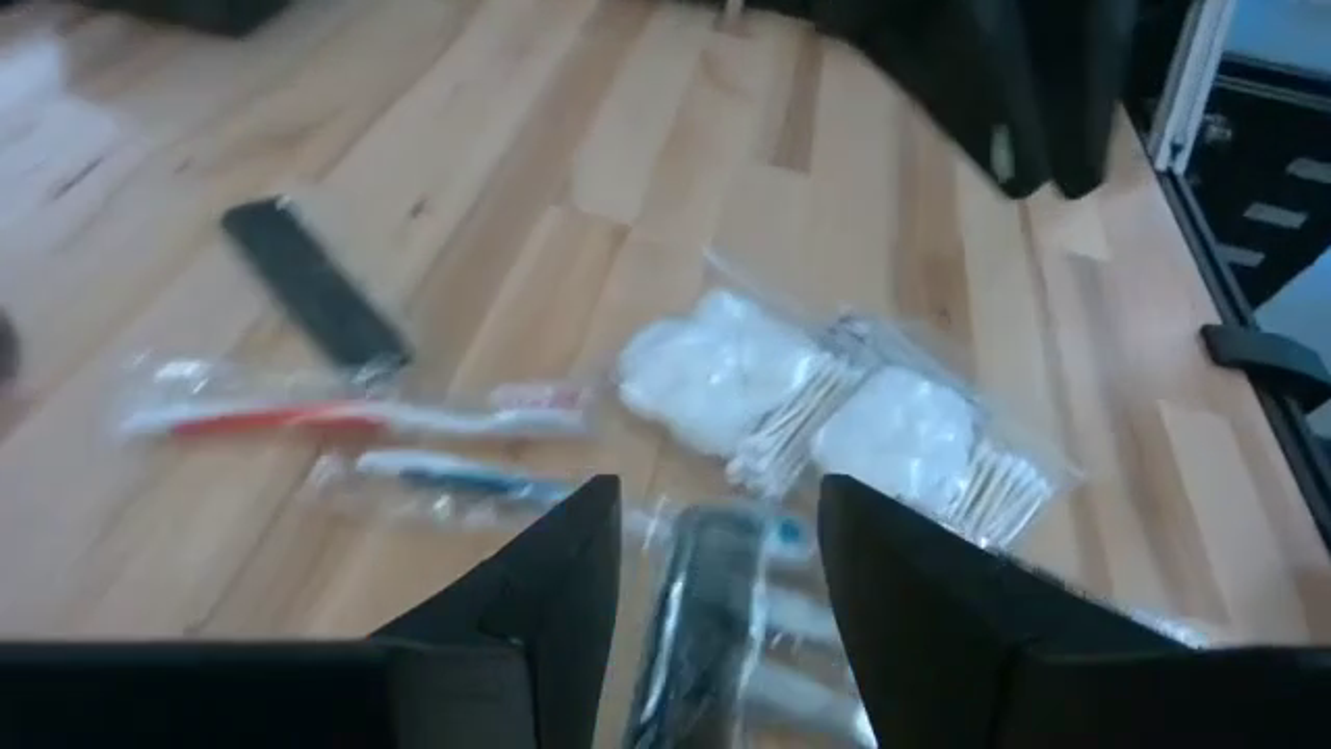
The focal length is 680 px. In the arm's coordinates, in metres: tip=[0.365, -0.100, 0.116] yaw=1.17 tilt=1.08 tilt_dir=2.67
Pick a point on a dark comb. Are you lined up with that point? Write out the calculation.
Dark comb: at (708, 625)
Going straight down, the gripper lands at: (656, 711)
Error right in the image ≈ 0.015 m
Error up in the image ≈ 0.025 m
Image right, in the arm's axes = (cos(yaw), sin(yaw)) = (cos(1.17), sin(1.17)) = (0.390, 0.921)
Image up, in the arm's axes = (-sin(yaw), cos(yaw)) = (-0.921, 0.390)
Move = error right × image right + error up × image up = 0.015 × (0.390, 0.921) + 0.025 × (-0.921, 0.390) = (-0.017, 0.024) m
New position = tip + move = (0.365, -0.100) + (-0.017, 0.024) = (0.348, -0.076) m
Length of the move = √((-0.017)² + 0.024²) = 0.029 m
Lined up (within 0.02 m)? 0.029 ≥ 0.02, so no
